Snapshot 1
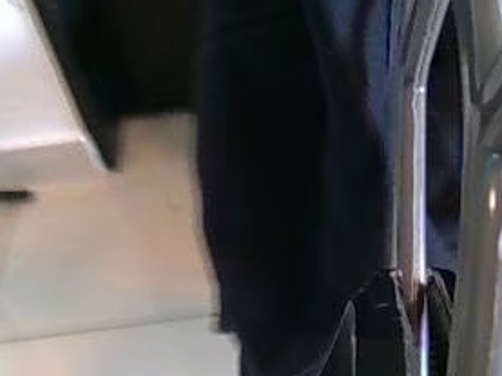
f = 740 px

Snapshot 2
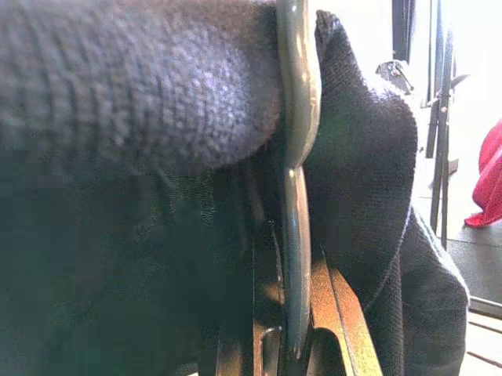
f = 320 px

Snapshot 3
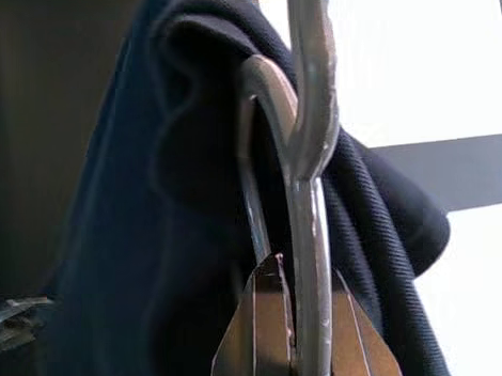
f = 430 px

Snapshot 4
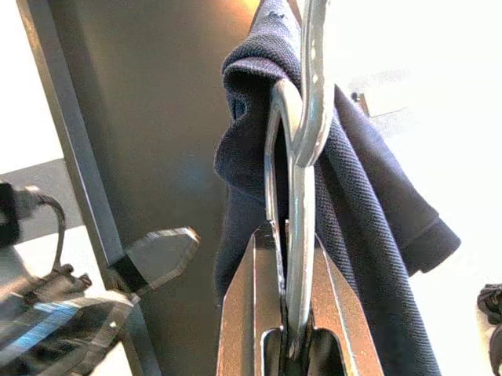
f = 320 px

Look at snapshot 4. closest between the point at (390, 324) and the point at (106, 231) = The point at (390, 324).
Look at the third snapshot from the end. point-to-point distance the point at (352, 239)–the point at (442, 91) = 73.4 cm.
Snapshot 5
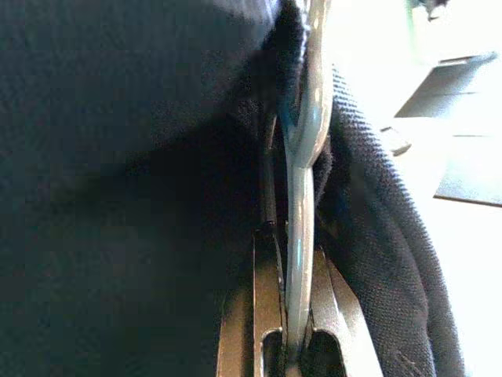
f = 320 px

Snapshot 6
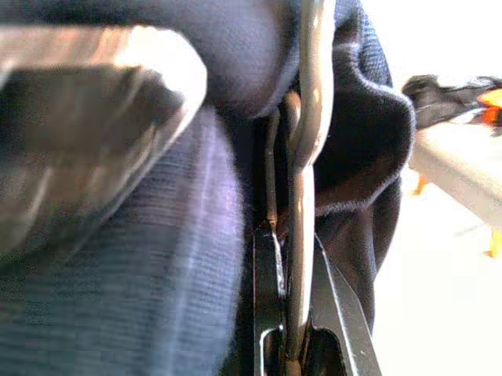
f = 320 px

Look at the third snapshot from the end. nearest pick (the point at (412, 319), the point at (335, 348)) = The point at (335, 348).
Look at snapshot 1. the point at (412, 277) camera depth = 9.6 cm.
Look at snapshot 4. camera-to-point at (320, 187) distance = 10.5 cm.
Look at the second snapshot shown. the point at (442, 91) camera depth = 67.8 cm.
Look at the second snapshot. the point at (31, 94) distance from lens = 7.0 cm.
